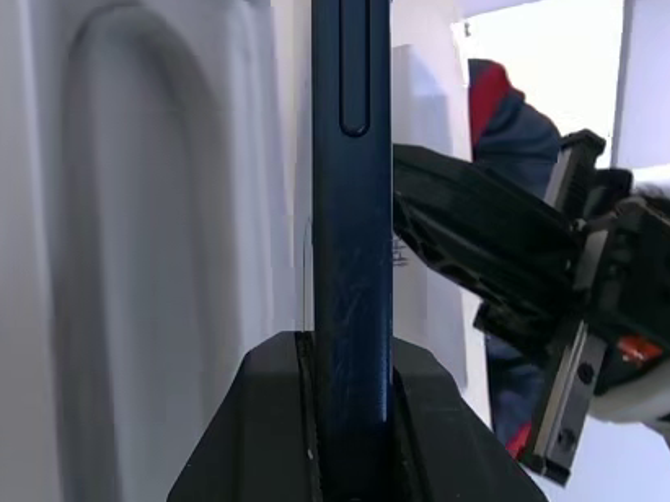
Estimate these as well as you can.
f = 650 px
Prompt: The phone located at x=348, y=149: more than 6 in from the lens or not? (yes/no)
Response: No.

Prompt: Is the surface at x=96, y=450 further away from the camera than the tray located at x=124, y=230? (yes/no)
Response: No.

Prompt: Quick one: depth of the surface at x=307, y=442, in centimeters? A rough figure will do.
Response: 7 cm.

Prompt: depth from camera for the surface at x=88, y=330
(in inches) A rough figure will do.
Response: 5 in.

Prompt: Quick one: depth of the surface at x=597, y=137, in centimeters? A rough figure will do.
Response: 23 cm.

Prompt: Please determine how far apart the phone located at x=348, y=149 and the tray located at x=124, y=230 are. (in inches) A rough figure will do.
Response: 3 in.

